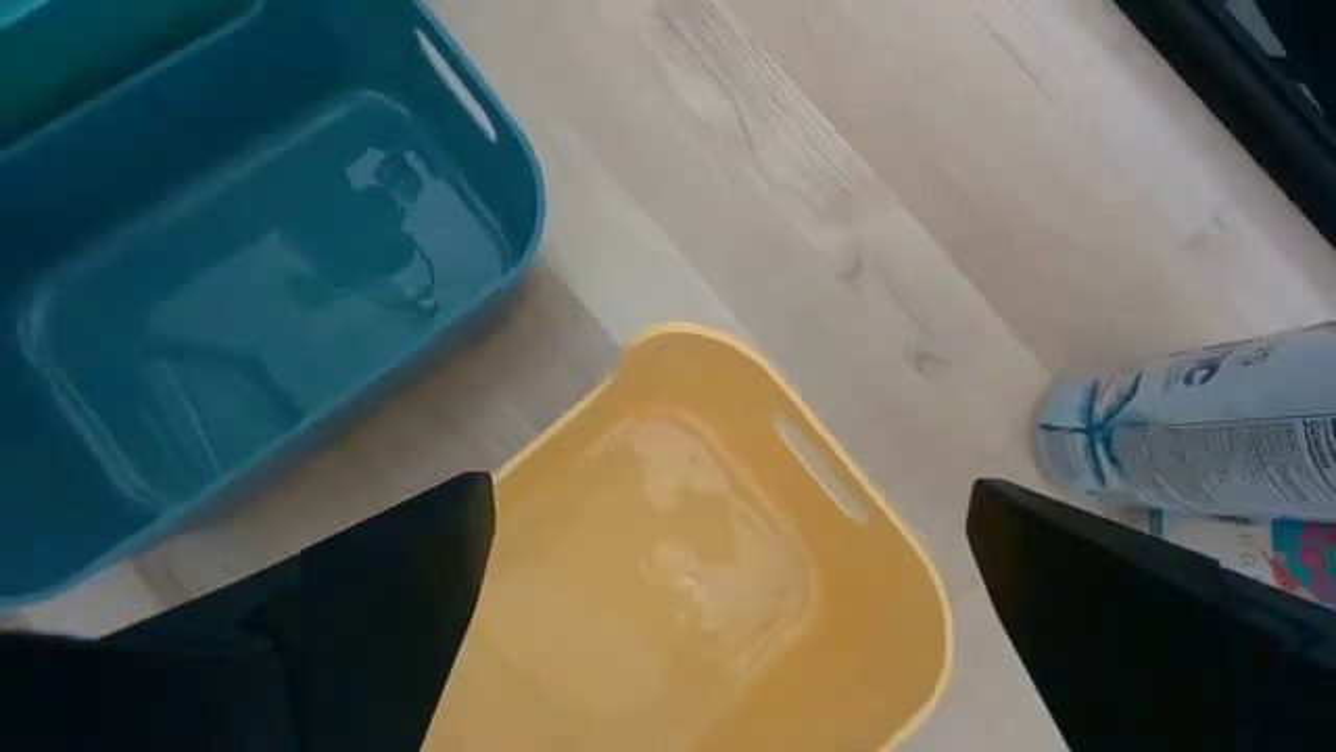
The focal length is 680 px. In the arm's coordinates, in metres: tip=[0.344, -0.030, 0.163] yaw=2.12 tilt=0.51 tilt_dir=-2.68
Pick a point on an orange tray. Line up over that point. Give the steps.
Orange tray: pixel (712, 615)
Where the gripper would land: (675, 485)
Gap right in the picture ≈ 0.015 m
Gap up in the picture ≈ -0.052 m
Picture right, in the arm's axes = (cos(yaw), sin(yaw)) = (cos(2.12), sin(2.12)) = (-0.522, 0.853)
Picture up, in the arm's axes = (-sin(yaw), cos(yaw)) = (-0.853, -0.522)
Move = gap right · picture right + gap up · picture up = 0.015 · (-0.522, 0.853) + (-0.052) · (-0.853, -0.522) = (0.037, 0.040) m
Target = tip + move = (0.344, -0.030) + (0.037, 0.040) = (0.381, 0.010) m
Distance to move = √(0.037² + 0.040²) = 0.054 m
Lined up to begin with (within 0.02 m)? 0.054 ≥ 0.02, so no
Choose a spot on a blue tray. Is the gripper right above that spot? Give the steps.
Blue tray: pixel (272, 212)
Where the gripper would land: (675, 485)
Gap right in the picture ≈ -0.166 m
Gap up in the picture ≈ 0.111 m
Picture right, in the arm's axes = (cos(yaw), sin(yaw)) = (cos(2.12), sin(2.12)) = (-0.522, 0.853)
Picture up, in the arm's axes = (-sin(yaw), cos(yaw)) = (-0.853, -0.522)
Move = gap right · picture right + gap up · picture up = -0.166 · (-0.522, 0.853) + 0.111 · (-0.853, -0.522) = (-0.008, -0.200) m
Target = tip + move = (0.344, -0.030) + (-0.008, -0.200) = (0.336, -0.230) m
Distance to move = √((-0.008)² + (-0.200)²) = 0.200 m
Lined up (within 0.02 m)? 0.200 ≥ 0.02, so no
